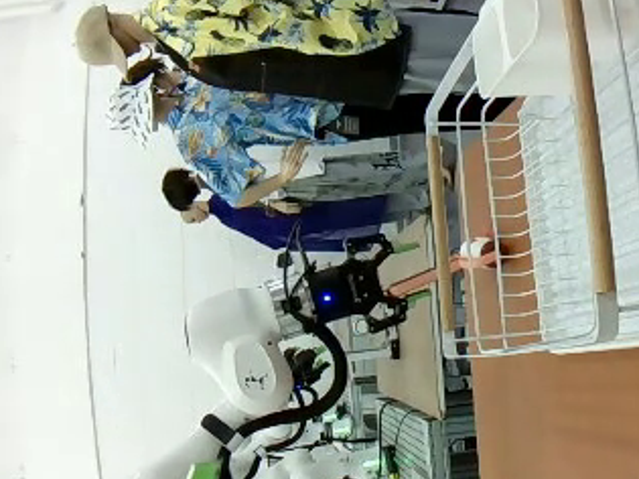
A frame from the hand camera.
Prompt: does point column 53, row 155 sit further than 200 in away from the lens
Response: No

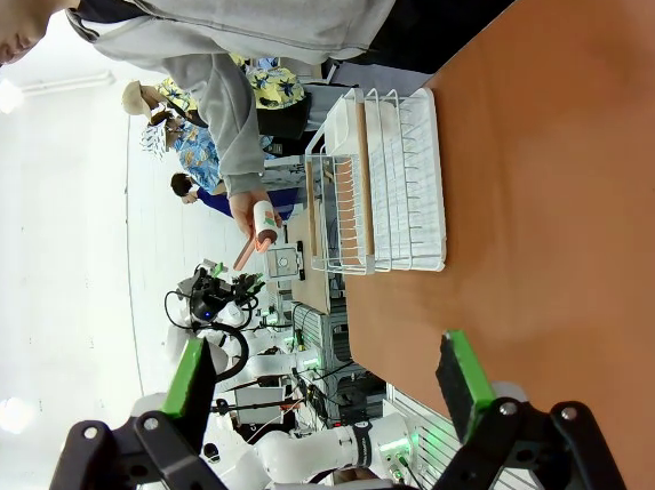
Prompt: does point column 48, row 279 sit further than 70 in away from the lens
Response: Yes

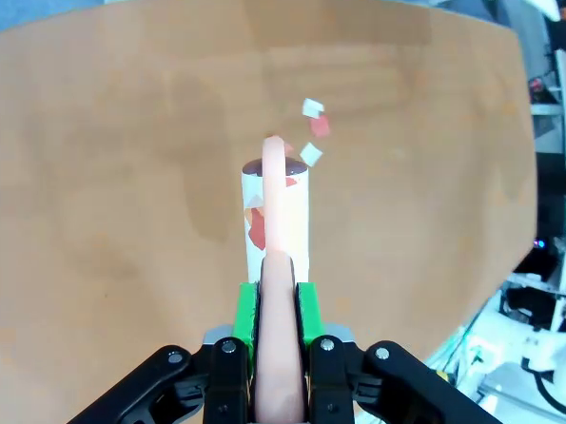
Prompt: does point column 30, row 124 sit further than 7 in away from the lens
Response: Yes

